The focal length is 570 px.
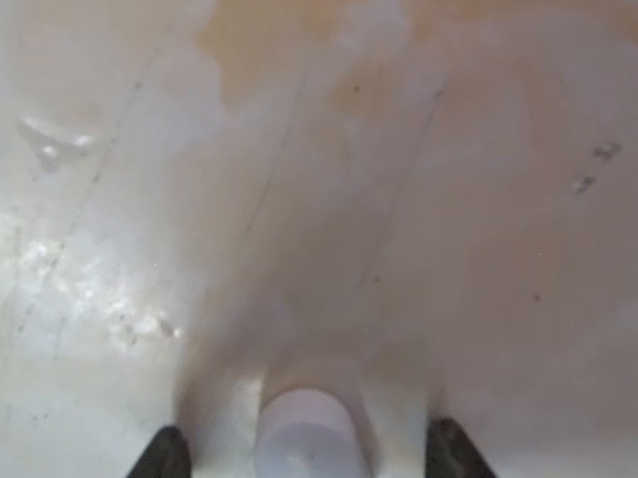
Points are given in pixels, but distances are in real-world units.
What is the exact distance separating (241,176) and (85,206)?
0.078ft

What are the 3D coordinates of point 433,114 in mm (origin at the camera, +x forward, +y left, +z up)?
(79, -16, 17)

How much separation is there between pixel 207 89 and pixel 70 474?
0.227 ft

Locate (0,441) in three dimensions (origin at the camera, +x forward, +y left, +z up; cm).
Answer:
(10.3, 5.4, -3.1)

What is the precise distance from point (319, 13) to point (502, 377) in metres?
0.06

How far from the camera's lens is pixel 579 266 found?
8.9 centimetres

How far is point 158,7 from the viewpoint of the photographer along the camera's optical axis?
7.3 cm

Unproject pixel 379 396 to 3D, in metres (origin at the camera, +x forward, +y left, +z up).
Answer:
(0.099, -0.010, -0.023)

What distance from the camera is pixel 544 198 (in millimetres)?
85

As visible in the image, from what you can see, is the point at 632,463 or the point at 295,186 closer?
the point at 295,186

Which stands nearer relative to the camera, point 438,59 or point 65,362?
point 438,59

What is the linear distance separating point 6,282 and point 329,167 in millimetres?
53

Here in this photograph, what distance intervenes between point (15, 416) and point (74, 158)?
45 mm

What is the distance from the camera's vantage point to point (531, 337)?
9.4cm

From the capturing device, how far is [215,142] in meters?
0.08

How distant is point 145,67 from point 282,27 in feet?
0.07

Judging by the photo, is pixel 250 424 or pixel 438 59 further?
pixel 250 424

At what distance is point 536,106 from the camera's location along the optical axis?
0.08m

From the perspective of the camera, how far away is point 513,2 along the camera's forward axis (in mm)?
73

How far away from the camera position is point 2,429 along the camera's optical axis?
0.10m

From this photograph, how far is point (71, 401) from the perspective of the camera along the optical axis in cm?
10.0
